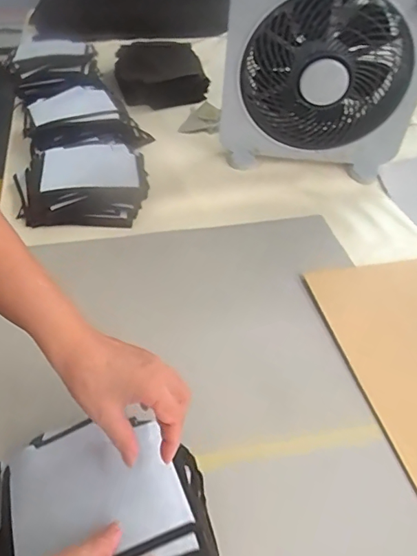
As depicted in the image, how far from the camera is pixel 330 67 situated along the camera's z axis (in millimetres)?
675

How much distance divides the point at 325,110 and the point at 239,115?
15.2 centimetres

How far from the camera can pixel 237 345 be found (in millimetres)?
642

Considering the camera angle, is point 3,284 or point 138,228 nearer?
point 3,284

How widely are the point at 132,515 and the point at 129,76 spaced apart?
2.843 feet

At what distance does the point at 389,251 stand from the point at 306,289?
167 millimetres

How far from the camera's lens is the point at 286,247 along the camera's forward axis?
735 mm

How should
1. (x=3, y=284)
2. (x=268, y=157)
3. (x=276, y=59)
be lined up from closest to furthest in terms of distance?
(x=3, y=284) < (x=276, y=59) < (x=268, y=157)

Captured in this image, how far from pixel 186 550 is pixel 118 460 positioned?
100 mm

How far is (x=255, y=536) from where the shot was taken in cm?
47.5

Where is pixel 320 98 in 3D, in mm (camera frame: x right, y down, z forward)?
(180, -291, 727)

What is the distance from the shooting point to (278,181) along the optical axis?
83.2cm

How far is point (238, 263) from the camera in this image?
0.722 meters

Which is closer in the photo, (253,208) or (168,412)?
(168,412)

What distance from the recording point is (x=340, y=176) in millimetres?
826

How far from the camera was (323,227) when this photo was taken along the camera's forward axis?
767 millimetres

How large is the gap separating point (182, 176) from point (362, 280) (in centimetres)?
36.4

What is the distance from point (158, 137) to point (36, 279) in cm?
60.9

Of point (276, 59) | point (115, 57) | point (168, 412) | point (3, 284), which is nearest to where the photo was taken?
point (3, 284)

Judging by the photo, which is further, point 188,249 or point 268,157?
point 268,157

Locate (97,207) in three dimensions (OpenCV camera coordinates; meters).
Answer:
(-0.182, -0.117, 0.731)

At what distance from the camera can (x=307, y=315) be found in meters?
0.662

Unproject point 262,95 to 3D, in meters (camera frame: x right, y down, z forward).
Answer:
(0.094, -0.320, 0.778)
